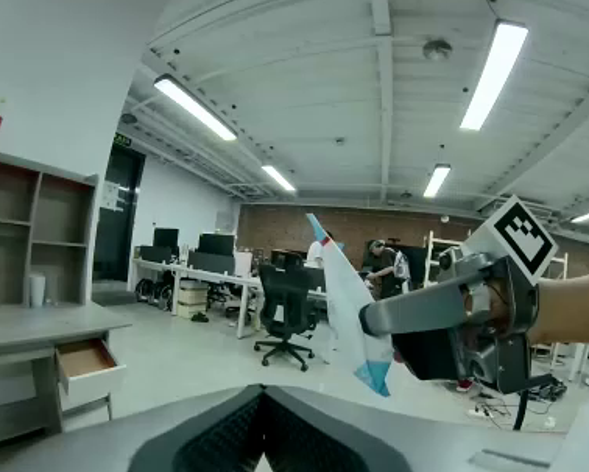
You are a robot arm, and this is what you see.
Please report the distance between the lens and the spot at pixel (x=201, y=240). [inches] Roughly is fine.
125 inches.
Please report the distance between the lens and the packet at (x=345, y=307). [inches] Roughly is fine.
8 inches.
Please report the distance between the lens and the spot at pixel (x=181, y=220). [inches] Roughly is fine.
178 inches.
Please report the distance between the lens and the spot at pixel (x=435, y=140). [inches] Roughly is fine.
116 inches.
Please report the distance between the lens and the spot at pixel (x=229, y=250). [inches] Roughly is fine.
117 inches.
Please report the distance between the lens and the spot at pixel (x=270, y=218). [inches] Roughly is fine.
225 inches.
